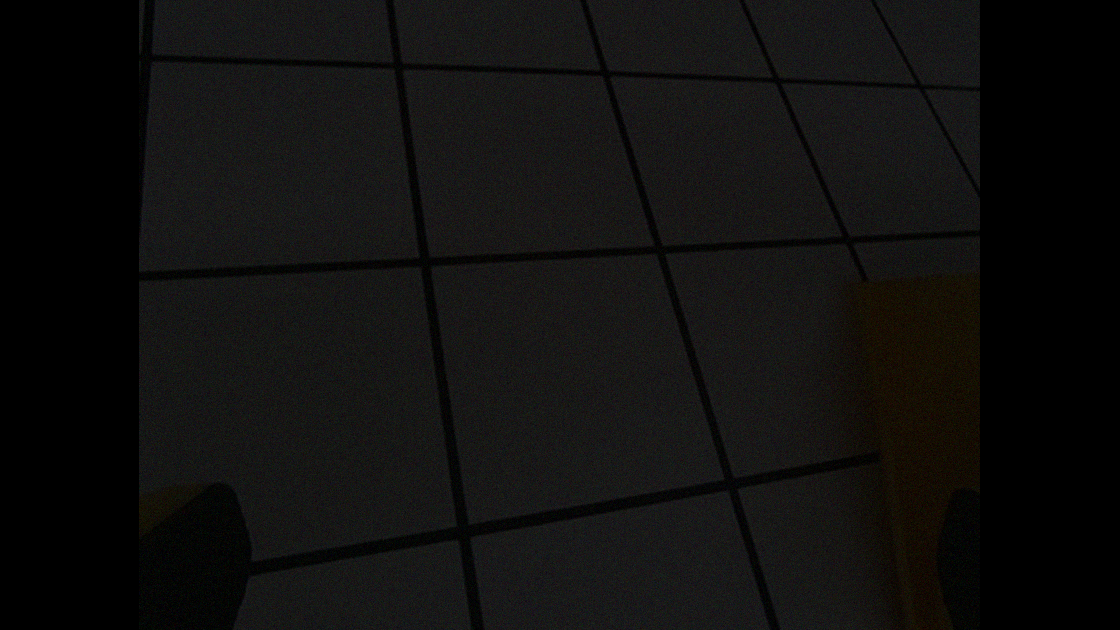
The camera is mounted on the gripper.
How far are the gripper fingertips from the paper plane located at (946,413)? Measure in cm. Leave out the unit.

27

